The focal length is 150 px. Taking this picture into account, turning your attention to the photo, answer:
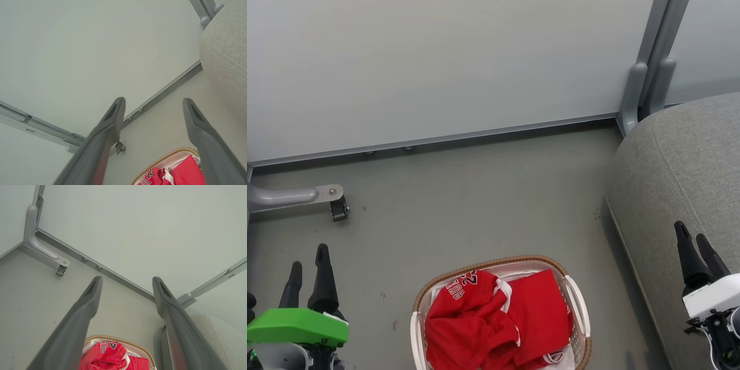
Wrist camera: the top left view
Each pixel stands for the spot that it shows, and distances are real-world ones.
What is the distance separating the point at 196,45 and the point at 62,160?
2.826 feet

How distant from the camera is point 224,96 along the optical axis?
292mm

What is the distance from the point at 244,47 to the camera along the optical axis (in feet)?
0.671

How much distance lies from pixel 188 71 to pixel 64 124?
2.491ft

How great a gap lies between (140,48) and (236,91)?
0.462 m

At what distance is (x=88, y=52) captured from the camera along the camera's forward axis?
2.093ft

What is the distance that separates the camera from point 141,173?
47.1 centimetres

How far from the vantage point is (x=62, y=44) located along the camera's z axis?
61.8cm

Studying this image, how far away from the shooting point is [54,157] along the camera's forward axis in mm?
769

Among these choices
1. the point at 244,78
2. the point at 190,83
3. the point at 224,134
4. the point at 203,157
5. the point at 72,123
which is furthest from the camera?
the point at 72,123

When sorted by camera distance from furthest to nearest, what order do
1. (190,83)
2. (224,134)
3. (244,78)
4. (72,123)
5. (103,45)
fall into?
(72,123), (190,83), (103,45), (224,134), (244,78)

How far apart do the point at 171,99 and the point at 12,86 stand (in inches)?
30.20

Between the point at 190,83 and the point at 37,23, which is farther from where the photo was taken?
the point at 190,83

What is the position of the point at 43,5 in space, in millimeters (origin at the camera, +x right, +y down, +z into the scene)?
(-274, -298, 530)

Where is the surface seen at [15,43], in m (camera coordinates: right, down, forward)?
(-0.412, -0.188, 0.613)

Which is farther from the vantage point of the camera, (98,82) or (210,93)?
(98,82)

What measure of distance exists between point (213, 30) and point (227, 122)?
350mm

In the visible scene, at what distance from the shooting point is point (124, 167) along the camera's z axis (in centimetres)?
76.6

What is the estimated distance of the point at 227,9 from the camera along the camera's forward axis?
27.8 centimetres

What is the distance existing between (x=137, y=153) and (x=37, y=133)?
509 mm

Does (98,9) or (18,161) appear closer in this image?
(98,9)

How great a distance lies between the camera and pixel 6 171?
0.617 meters

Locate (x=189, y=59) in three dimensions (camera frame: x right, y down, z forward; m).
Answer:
(0.313, -0.158, 0.649)
